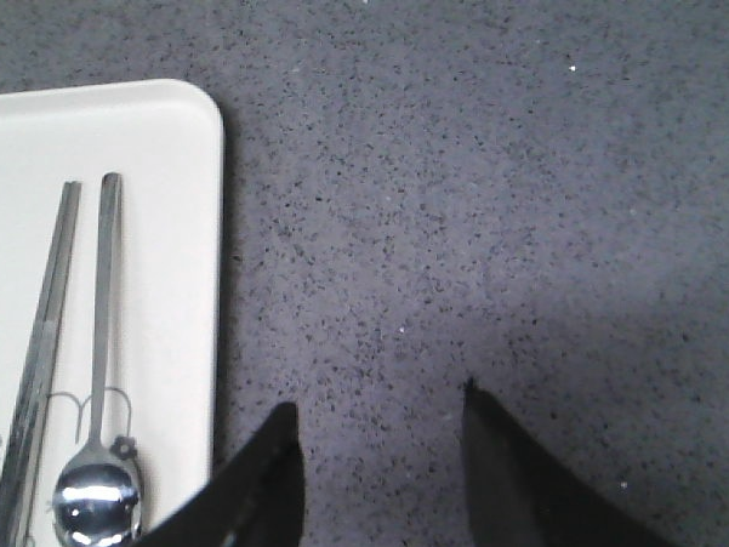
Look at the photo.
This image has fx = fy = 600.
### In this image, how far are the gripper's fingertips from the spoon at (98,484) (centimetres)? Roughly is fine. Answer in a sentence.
The gap from the gripper tips to the spoon at (98,484) is around 18 cm.

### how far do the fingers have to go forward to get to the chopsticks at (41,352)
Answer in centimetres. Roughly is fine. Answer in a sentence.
In the gripper's forward direction, the gap from the tips to the chopsticks at (41,352) measures 15 cm.

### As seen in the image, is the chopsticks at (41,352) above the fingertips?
Yes.

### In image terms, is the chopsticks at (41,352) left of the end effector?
yes

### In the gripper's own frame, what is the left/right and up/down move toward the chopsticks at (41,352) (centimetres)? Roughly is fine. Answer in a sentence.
Aligning the claw with the chopsticks at (41,352) in gripper coordinates takes 15 cm to the left and 6 cm down.

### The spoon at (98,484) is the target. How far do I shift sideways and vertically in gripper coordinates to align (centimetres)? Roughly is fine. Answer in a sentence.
In the gripper frame, pointing the fingers straight at the spoon at (98,484) calls for a shift of 11 cm to the left and 9 cm down.

